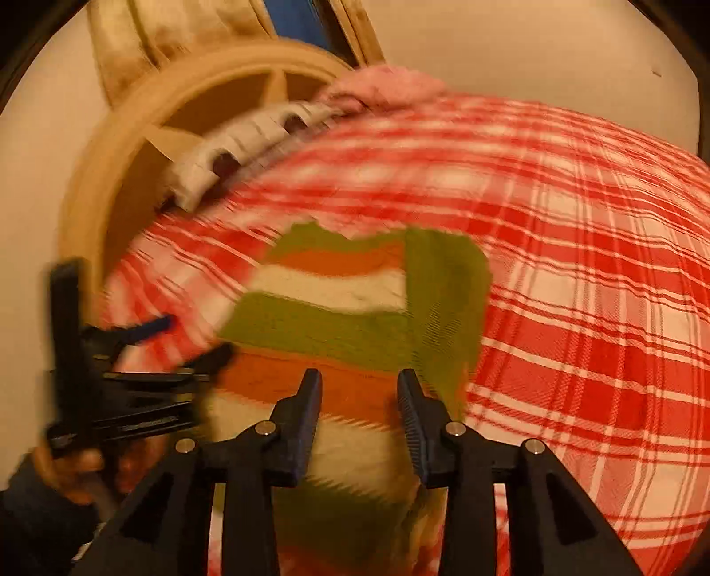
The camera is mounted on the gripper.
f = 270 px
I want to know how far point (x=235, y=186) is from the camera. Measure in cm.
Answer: 62.6 centimeters
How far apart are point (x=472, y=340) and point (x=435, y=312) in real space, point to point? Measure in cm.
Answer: 3.2 centimeters
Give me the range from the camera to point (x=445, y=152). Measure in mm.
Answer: 429 millimeters
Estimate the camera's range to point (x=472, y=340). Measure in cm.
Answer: 16.0 centimeters
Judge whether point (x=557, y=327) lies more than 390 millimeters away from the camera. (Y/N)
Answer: N
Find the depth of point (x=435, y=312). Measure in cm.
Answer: 17.7 centimeters
